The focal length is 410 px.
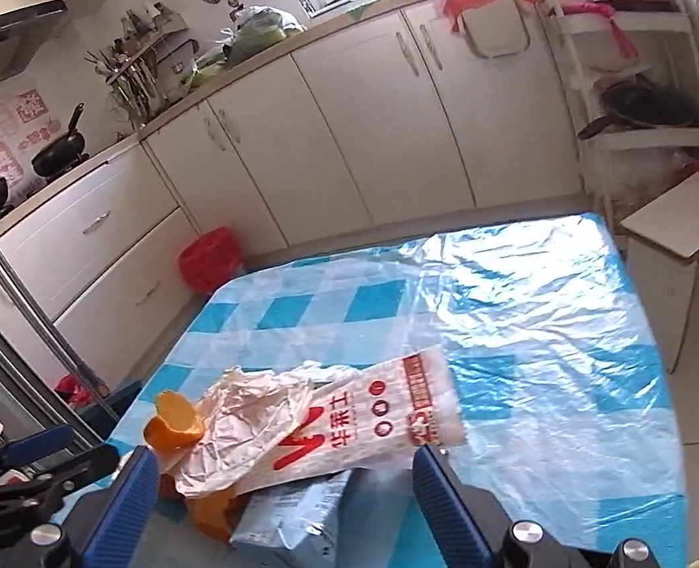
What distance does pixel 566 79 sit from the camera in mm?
904

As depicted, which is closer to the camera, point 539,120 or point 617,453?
point 617,453

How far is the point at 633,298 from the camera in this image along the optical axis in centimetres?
26.7

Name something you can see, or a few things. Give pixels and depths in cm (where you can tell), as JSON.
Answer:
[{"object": "peel", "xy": [175, 422]}, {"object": "carton", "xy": [295, 518], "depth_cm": 17.5}, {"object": "printed bag", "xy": [352, 435], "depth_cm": 21.7}]

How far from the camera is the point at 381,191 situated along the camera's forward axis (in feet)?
4.42

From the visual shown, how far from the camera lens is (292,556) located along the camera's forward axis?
0.16 meters

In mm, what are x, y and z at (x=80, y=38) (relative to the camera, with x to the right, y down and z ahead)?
(-1350, -1433, 1580)

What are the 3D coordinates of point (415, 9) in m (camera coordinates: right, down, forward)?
(0.213, -0.773, 0.952)

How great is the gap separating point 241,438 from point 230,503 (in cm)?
4.5

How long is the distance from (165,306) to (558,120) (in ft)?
4.93

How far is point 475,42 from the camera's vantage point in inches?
34.27

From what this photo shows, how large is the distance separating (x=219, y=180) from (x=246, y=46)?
54.1 cm

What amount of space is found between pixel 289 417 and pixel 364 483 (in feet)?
0.21

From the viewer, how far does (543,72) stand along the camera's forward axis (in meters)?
0.94

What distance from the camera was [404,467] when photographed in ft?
0.76

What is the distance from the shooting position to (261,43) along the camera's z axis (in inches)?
45.05

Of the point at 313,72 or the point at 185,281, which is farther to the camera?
the point at 185,281

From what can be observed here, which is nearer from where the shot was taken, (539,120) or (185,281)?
(539,120)
